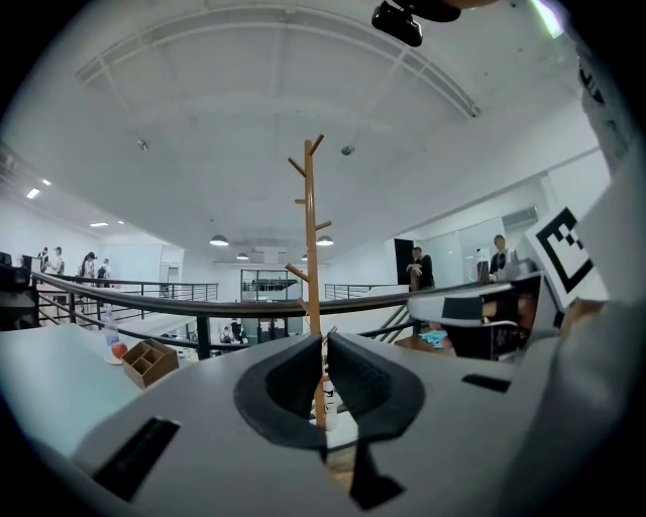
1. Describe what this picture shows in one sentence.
A fisheye view from a gripper shows a wooden coat rack with pegs standing beyond a pale surface, with a dark railing, a few people and a bright white room behind it.
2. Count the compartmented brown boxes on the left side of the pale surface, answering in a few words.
One brown box.
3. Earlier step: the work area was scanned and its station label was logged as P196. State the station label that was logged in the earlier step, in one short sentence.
The logged station label was P196.
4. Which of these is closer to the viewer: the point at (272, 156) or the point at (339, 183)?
The point at (272, 156) is nearer the lens.
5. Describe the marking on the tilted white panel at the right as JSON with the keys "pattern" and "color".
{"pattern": "square blocky marker", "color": "black and white"}
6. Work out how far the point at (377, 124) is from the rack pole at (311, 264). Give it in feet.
About 10.0 feet, straight-line.
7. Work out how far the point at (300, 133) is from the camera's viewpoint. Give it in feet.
Roughly 7.4 feet from the viewpoint.
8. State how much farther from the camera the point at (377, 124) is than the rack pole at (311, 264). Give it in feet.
Just about 5.3 feet.
